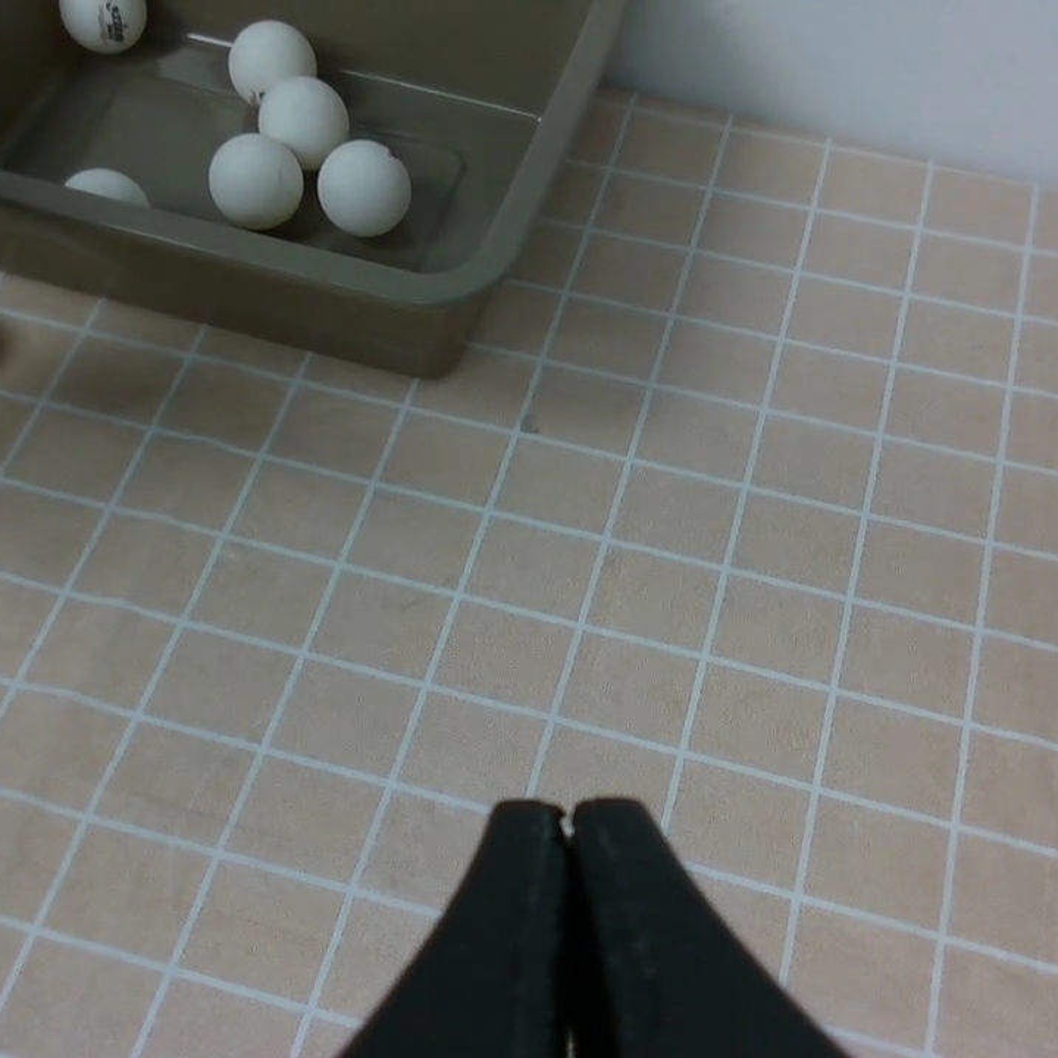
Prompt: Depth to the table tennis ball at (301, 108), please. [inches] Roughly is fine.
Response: 23 inches

